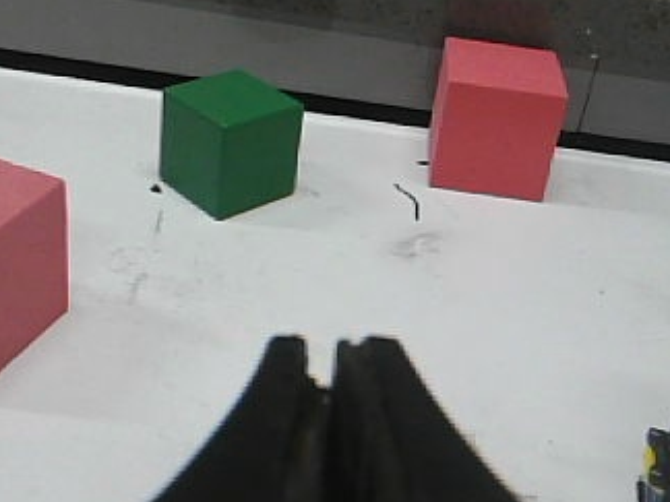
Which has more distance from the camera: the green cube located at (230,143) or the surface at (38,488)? the green cube located at (230,143)
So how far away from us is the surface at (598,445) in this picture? 14.4 in
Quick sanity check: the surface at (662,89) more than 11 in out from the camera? yep
